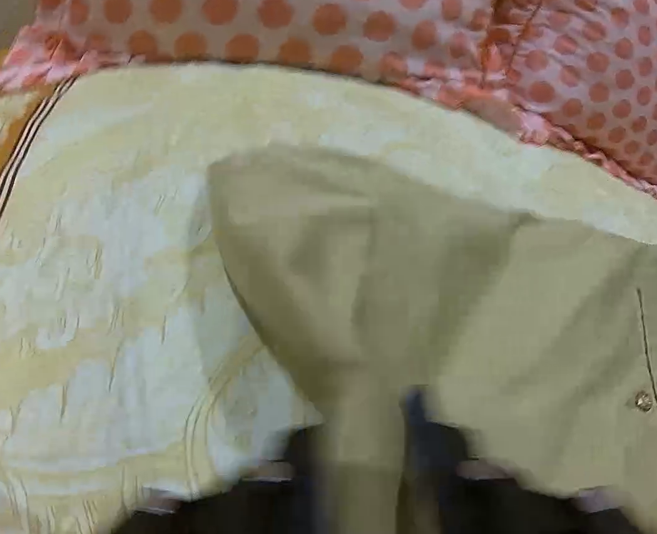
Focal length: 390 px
does the camera sit more than 0.07 m from the bedspread at x=97, y=302
Format: JSON

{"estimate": true}

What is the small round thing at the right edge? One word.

Button

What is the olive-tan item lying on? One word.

Cloth

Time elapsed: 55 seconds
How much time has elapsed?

55 seconds

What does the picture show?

A gripper's dark, blurry jaws are at an olive-tan garment lying on a pale yellow patterned cloth, with orange polka-dot ruffled fabric behind it.

